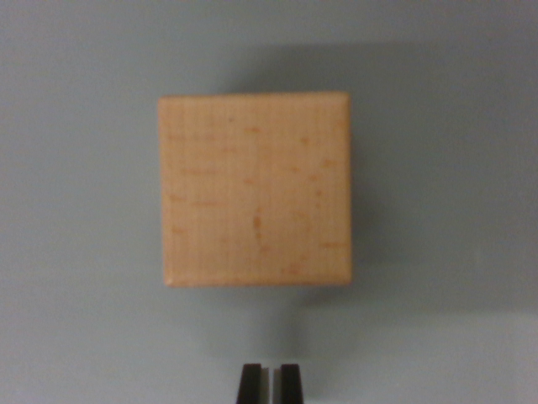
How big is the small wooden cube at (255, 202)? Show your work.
True size ≈ 4.4 cm
Endpoints: (253, 94), (257, 284)
Apparent size = √((257 - 253)² + (284 - 94)²) = 190 px
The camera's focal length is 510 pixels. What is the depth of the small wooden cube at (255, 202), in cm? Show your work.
Distance from the camera = focal length × true size / apparent size = 510 × 4.4 / 190 = 11.8 cm
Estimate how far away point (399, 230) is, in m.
0.159
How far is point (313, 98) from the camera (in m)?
0.116
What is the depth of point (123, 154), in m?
0.159
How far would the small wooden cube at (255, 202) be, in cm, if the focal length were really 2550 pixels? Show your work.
Distance from the camera = focal length × true size / apparent size = 2550 × 4.4 / 190 = 59.1 cm
